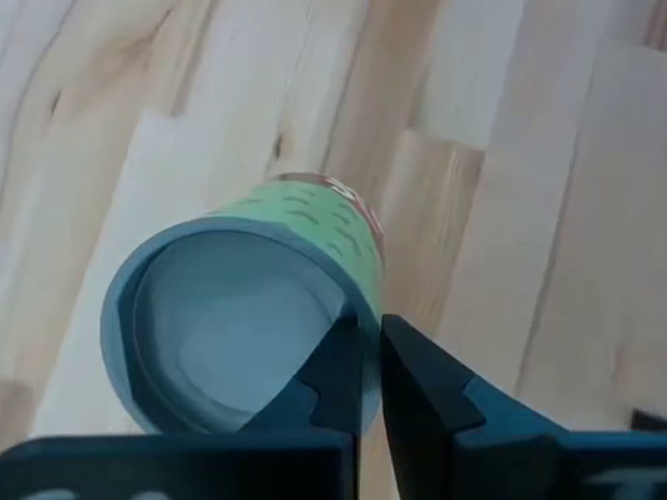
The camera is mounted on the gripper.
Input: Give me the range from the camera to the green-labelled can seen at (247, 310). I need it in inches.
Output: 4.8 inches, roughly.
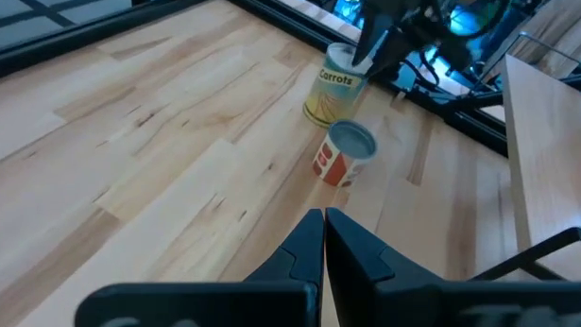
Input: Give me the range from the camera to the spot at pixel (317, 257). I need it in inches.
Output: 2.7 inches, roughly.
